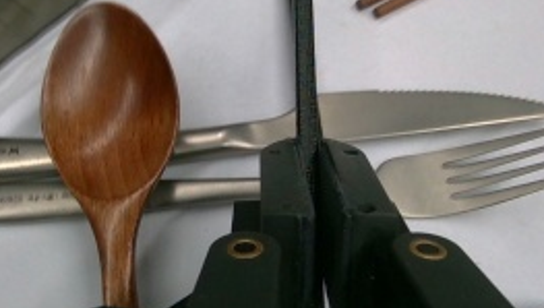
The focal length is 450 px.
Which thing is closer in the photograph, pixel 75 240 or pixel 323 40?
pixel 75 240

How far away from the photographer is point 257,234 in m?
0.073

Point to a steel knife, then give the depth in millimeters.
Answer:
(408, 112), 165 millimeters

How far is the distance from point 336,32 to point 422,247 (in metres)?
0.134

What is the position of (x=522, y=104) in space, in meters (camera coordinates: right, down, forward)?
(0.094, -0.019, 0.169)

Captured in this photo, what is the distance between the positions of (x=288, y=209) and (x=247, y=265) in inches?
0.56

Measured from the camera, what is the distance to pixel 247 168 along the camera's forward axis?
15.4 centimetres

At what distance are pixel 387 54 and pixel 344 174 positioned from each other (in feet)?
0.365

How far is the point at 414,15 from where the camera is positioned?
195mm

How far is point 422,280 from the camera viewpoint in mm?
62

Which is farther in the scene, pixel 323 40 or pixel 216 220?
pixel 323 40

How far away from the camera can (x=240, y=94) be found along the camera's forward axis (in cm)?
16.9

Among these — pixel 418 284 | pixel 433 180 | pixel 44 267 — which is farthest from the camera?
pixel 433 180

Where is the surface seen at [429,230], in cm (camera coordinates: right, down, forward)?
(5.3, 2.6, 15.1)

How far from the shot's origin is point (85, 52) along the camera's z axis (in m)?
0.146

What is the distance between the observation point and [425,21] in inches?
7.64

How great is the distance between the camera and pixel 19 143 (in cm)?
14.7

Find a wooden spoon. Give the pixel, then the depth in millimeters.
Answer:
[110, 108], 145 millimeters

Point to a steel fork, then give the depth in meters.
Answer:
[470,174], 0.162 meters

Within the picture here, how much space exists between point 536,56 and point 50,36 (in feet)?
0.657
